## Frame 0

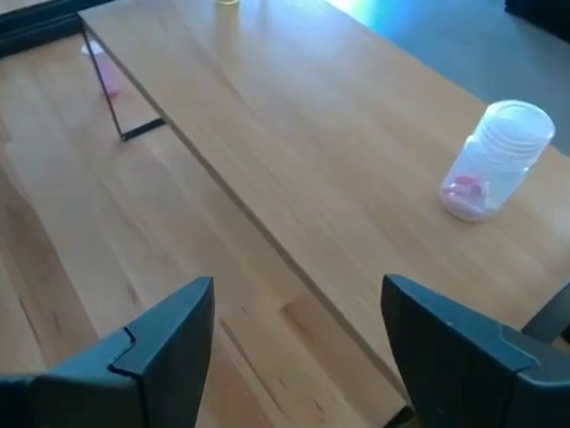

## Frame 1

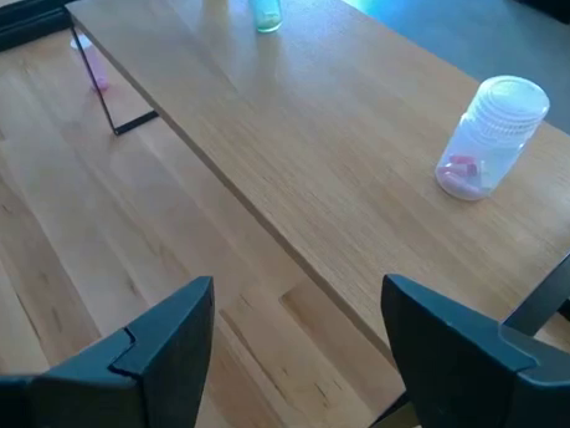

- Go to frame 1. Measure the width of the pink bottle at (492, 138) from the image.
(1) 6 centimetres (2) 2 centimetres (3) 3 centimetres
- 3
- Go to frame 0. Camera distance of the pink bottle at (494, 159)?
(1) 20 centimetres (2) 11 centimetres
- 1
